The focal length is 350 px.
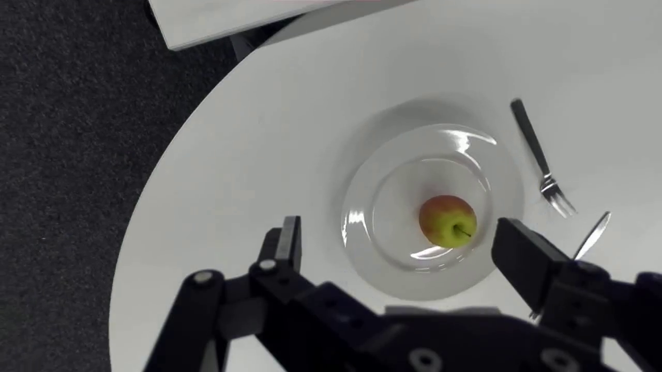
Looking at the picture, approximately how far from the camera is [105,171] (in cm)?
115.1

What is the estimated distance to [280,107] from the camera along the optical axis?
0.436 meters

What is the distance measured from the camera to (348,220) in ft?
1.517

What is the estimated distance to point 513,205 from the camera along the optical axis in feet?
1.594

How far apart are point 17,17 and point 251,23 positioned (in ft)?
3.430

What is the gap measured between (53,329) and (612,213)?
168.0 cm

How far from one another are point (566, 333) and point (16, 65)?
1.407 metres

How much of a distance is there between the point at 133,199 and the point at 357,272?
98.9 cm

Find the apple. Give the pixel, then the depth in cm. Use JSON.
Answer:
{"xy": [447, 221], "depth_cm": 42.2}

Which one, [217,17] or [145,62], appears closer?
[217,17]

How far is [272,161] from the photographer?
1.486 feet

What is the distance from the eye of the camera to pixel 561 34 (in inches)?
17.74

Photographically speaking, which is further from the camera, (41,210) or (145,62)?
(41,210)

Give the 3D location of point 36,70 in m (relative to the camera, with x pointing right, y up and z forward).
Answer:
(-0.851, 0.341, 1.045)

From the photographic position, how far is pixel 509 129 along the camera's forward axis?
478 mm

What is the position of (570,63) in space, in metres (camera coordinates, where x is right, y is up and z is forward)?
(0.320, 0.159, 0.462)

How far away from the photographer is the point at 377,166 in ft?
1.475

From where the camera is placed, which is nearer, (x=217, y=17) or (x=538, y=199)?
(x=217, y=17)
